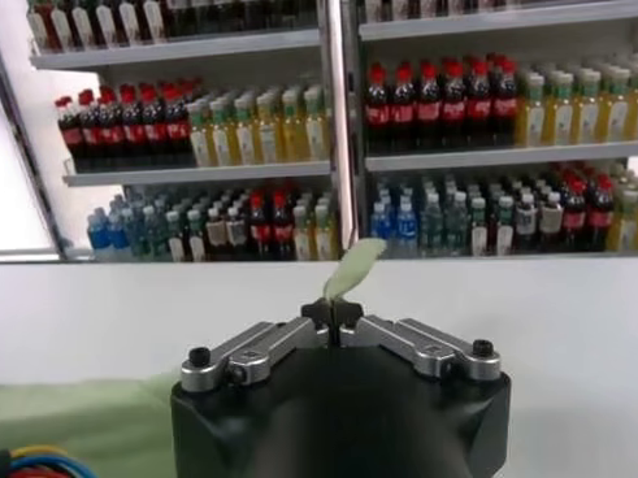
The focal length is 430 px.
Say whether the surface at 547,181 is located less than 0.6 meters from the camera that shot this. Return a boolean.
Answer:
false
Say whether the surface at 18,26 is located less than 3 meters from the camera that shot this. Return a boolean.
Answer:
true
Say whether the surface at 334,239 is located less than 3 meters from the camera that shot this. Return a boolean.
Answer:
true
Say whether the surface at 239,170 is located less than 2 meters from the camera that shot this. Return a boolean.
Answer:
true
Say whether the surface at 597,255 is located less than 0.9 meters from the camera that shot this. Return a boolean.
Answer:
false
